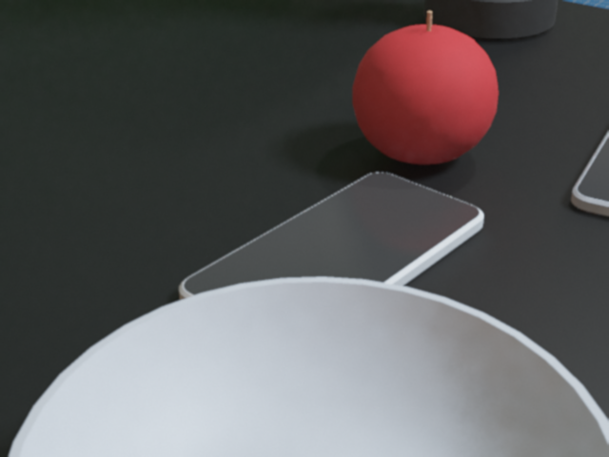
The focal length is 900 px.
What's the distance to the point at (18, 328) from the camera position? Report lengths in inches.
14.8 inches.
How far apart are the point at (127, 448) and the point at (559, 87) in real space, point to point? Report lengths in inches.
16.2 inches.
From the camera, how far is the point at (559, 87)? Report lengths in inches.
23.4 inches.
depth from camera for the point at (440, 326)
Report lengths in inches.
12.5 inches.
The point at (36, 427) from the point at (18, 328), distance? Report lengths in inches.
4.6 inches.
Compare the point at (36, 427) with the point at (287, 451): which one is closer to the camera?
The point at (36, 427).
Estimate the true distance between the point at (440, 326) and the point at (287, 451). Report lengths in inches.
2.7 inches.
